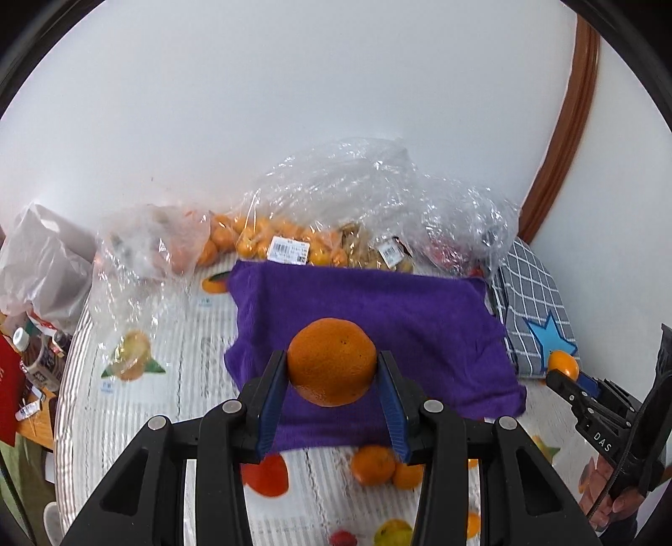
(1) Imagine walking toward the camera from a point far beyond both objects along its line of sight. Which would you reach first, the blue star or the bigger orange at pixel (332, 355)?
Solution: the blue star
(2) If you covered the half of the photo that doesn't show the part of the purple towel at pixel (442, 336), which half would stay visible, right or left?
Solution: right
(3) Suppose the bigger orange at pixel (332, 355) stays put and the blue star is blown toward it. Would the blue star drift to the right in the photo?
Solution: no
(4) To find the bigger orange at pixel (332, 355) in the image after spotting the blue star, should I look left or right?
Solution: left
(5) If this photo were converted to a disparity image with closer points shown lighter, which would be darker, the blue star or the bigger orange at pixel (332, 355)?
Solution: the blue star
